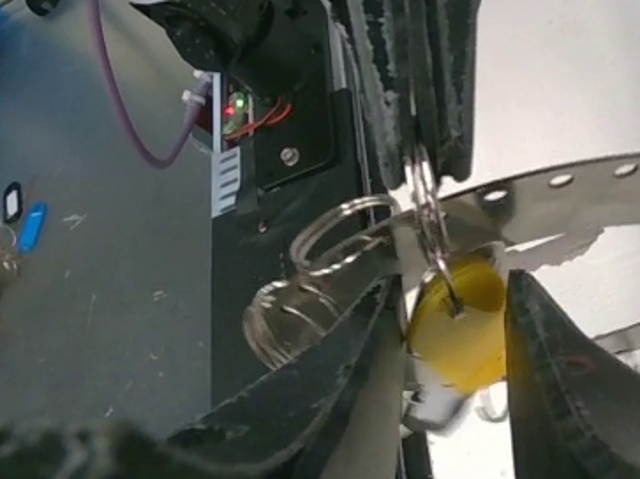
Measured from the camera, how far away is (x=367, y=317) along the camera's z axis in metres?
0.117

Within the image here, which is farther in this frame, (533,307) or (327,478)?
(533,307)

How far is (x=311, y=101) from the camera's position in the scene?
591 mm

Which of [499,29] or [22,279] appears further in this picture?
[22,279]

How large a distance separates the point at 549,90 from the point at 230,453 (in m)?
0.451

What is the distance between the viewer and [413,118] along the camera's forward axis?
11.5 cm

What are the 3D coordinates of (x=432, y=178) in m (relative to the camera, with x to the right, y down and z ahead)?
(0.018, -0.010, 0.121)

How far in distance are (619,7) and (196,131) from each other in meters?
0.357

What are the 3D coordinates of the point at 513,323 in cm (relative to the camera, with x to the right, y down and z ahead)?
(3.1, 1.3, 11.9)

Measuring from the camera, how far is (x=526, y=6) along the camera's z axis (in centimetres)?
51.1

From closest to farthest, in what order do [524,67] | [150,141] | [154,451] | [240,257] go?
[154,451]
[524,67]
[240,257]
[150,141]

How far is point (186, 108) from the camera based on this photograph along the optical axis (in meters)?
0.680

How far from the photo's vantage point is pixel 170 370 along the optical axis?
22.86 inches

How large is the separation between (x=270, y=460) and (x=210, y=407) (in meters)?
0.494

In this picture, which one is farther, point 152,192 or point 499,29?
point 152,192

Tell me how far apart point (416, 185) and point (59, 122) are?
0.718 m

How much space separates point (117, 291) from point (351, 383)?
1.890ft

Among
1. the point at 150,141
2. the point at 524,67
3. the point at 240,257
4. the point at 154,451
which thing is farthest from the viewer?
the point at 150,141

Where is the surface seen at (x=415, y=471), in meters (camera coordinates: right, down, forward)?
(0.056, 0.133, 0.443)

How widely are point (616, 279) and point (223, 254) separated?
0.298m

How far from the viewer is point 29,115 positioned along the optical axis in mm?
817

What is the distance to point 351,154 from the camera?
55.4 cm

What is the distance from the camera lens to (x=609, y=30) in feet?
1.530
